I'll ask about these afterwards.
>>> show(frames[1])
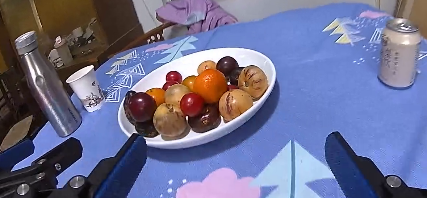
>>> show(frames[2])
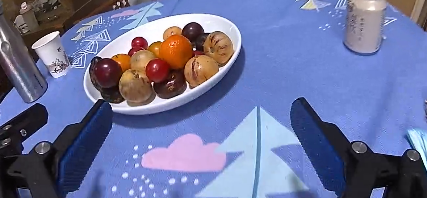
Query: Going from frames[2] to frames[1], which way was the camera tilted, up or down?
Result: up
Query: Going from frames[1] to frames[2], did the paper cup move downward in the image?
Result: no
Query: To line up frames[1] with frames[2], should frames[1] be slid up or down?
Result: up
